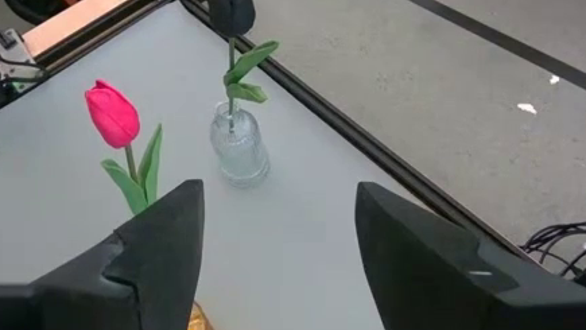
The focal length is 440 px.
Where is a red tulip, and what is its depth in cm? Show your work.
Pixel: (112, 111)
Endpoints: (87, 91), (134, 138)
Span in the image = sqrt((134 - 87)^2 + (138 - 91)^2) = 66 px
True span: about 4.3 cm
Depth = focal length * true span / span in the image = 440 * 4.3 / 66 = 28.7 cm
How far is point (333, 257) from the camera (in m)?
0.493
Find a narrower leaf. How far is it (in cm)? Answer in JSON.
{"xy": [241, 90], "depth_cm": 40.1}
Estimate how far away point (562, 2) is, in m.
1.794
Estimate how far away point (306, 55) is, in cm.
187.4
